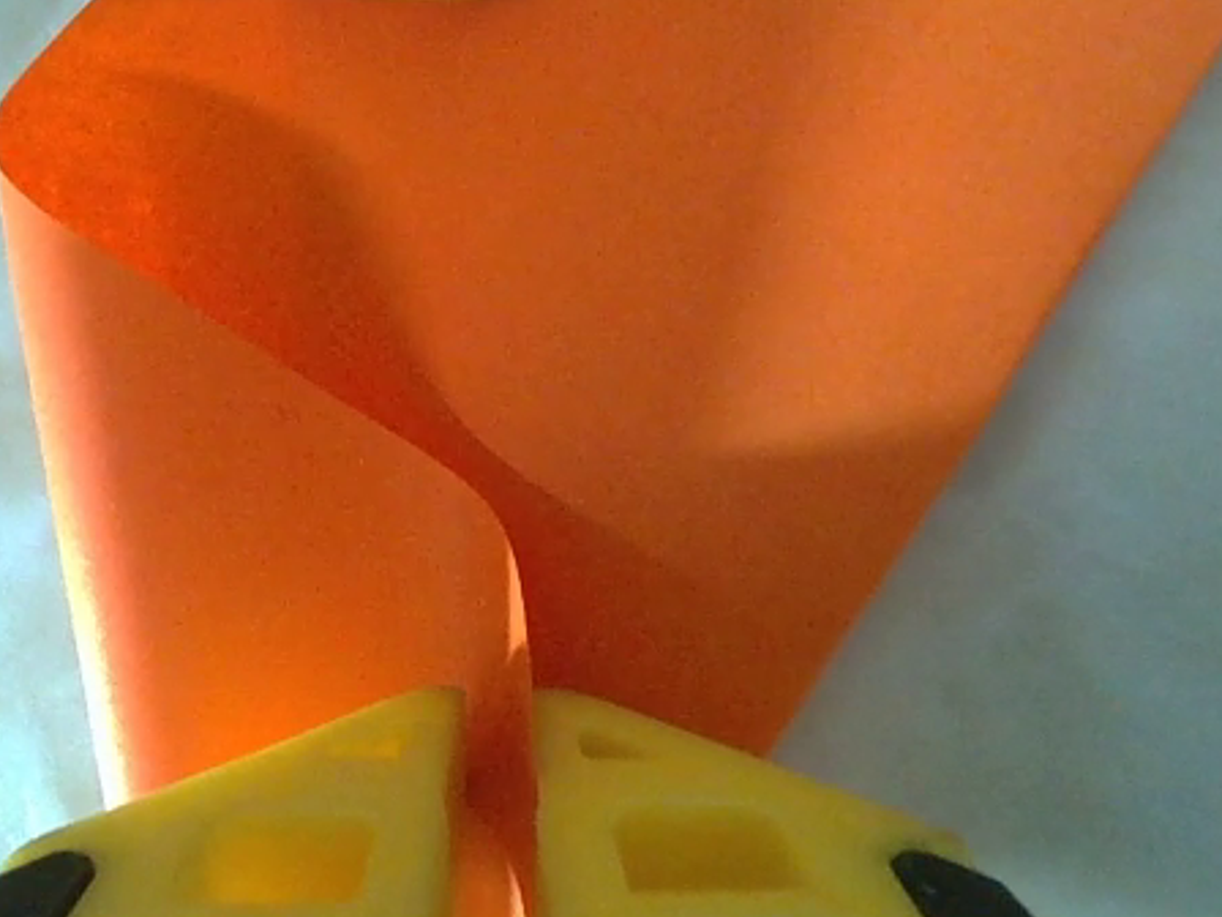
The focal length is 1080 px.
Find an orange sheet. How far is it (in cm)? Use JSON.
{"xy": [631, 271], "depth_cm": 9.6}
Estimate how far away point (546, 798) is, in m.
0.071
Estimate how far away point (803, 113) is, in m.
0.092
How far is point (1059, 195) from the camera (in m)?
0.085
